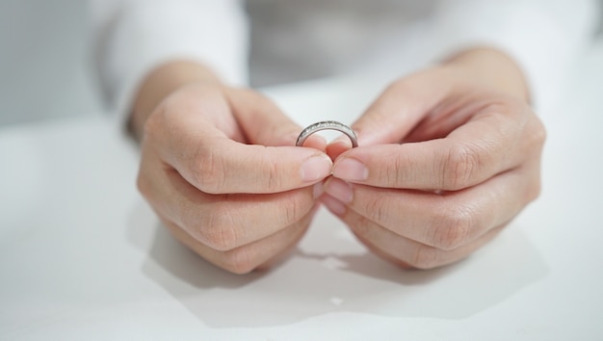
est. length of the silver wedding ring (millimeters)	18
